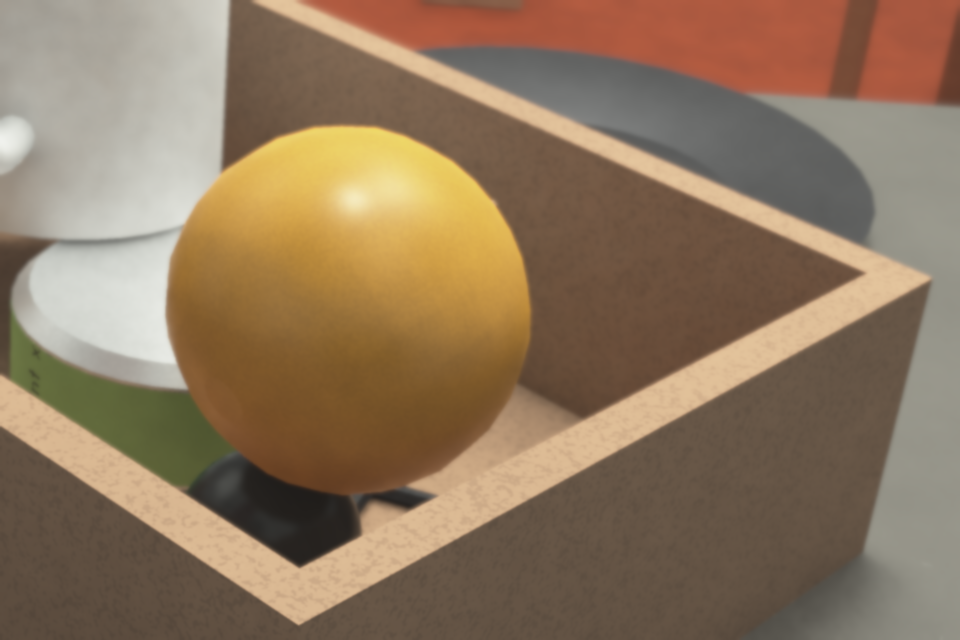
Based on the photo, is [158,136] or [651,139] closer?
[158,136]

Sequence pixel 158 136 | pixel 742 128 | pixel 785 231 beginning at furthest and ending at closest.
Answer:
pixel 742 128
pixel 158 136
pixel 785 231

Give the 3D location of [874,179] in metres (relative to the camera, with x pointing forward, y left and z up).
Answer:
(0.701, -0.136, 0.048)

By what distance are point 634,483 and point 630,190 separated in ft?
0.412

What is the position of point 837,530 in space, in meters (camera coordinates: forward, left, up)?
(0.475, -0.083, -0.049)

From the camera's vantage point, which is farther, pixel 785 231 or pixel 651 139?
pixel 651 139

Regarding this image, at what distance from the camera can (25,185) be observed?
497mm

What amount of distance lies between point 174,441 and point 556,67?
0.989 feet

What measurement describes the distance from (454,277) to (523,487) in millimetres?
43

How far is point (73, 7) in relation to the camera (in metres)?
0.479

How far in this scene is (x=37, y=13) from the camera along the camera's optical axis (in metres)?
0.479

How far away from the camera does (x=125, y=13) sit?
484mm

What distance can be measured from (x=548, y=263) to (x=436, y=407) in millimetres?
146

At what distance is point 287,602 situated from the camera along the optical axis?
32.3 cm

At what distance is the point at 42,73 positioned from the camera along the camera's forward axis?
0.485 meters

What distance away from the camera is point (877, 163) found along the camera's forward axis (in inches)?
28.12

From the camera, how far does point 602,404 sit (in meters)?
0.522

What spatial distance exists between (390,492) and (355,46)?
131mm

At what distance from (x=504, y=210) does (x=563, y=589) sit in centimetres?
16.3

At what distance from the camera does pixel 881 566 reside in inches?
19.26

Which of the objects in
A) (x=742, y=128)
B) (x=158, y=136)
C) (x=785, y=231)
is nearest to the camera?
(x=785, y=231)

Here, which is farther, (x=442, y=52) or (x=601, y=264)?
(x=442, y=52)

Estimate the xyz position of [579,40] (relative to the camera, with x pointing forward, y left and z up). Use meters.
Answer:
(2.577, -0.126, 0.354)
